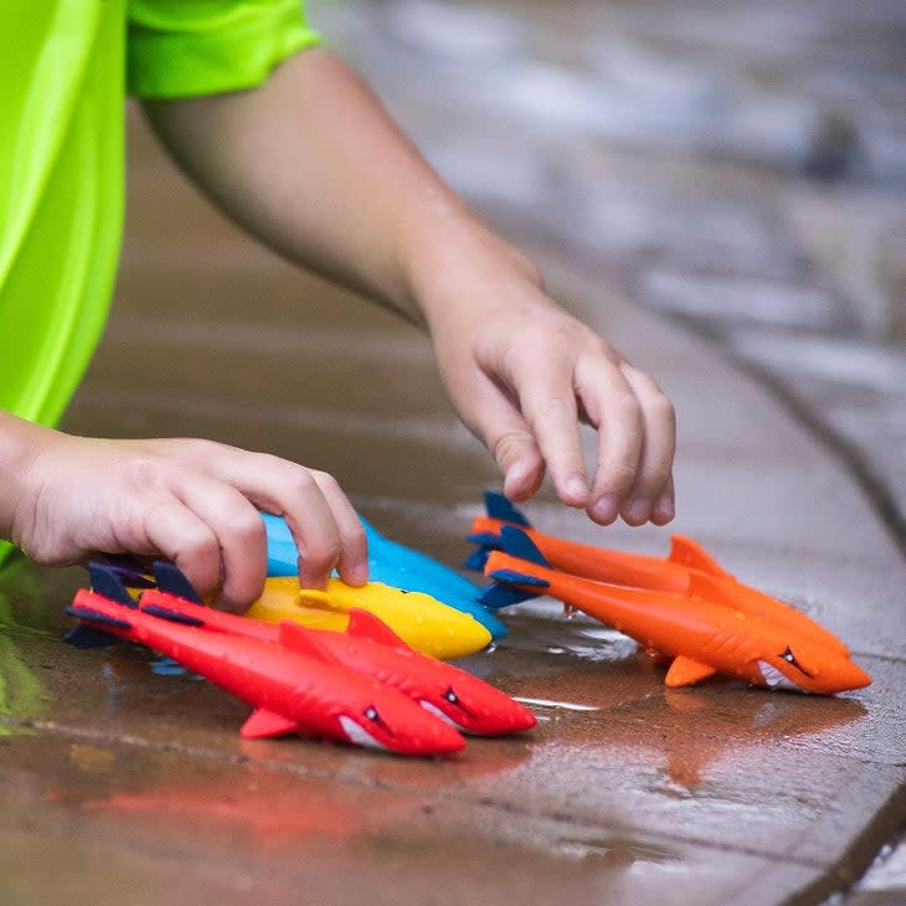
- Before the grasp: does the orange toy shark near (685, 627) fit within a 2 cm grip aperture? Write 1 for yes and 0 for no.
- 0
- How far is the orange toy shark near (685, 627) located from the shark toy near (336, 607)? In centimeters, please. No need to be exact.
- Around 12 cm.
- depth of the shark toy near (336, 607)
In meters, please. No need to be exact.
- Around 0.77 m.
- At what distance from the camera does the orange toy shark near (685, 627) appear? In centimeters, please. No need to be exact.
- Around 81 cm.
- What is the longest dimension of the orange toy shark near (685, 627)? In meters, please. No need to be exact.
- Around 0.13 m.
